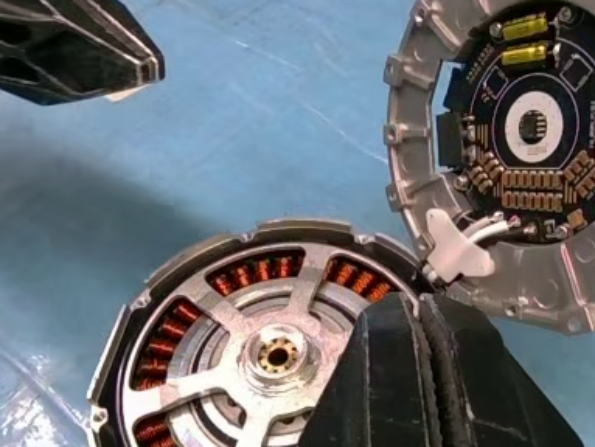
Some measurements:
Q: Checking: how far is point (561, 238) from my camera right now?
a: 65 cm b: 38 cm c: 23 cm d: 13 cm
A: d
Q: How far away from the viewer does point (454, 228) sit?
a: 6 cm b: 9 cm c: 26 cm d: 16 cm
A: d
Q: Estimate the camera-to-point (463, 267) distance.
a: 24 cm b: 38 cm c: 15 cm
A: c
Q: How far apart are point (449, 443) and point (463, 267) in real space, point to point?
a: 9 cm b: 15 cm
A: a
